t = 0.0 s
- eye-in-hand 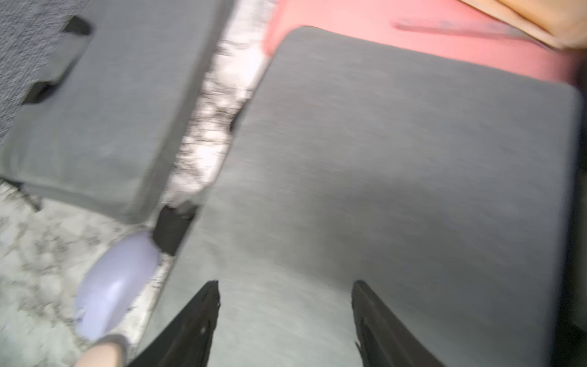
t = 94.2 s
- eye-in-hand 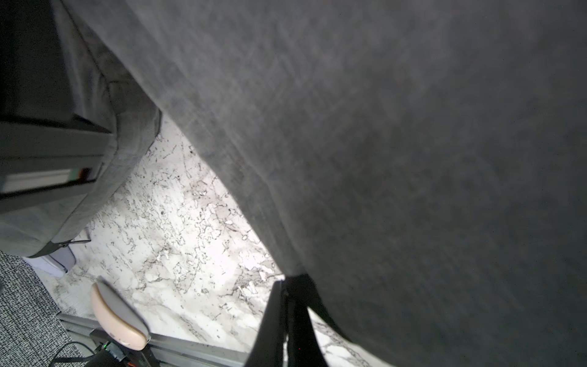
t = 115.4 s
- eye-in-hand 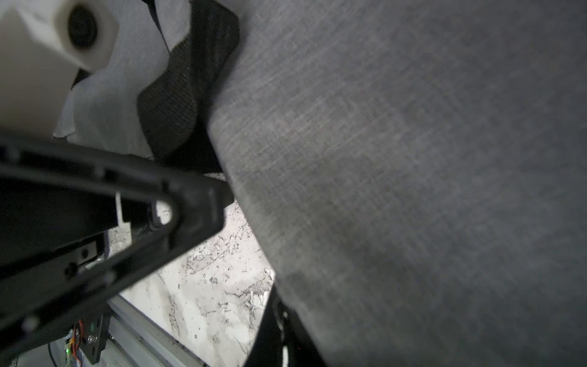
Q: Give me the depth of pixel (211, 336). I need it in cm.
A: Roughly 19.9 centimeters.
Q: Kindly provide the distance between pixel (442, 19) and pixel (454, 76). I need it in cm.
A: Roughly 1.8 centimeters.
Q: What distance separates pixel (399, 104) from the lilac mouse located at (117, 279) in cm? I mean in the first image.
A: Roughly 32.8 centimeters.
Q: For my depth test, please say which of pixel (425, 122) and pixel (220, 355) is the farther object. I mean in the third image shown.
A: Pixel (220, 355).
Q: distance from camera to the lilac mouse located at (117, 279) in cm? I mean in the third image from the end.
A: Roughly 21.5 centimeters.
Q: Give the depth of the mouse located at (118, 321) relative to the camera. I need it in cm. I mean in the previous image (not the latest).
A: Roughly 27.0 centimeters.
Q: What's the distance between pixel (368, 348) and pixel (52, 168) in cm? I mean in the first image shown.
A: Roughly 38.7 centimeters.
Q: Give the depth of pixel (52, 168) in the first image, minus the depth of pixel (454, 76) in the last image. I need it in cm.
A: 19.6 centimeters.
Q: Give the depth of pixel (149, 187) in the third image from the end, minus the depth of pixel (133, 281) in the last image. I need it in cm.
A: 18.2 centimeters.
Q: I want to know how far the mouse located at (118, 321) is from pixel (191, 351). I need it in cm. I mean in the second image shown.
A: Roughly 10.9 centimeters.
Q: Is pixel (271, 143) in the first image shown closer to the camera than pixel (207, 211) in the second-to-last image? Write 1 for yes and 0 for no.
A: 0
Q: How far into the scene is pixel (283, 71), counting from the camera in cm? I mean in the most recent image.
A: Roughly 7.5 centimeters.
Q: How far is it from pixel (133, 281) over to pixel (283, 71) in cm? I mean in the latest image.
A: Roughly 8.1 centimeters.
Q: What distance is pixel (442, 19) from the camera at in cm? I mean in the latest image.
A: Roughly 6.7 centimeters.
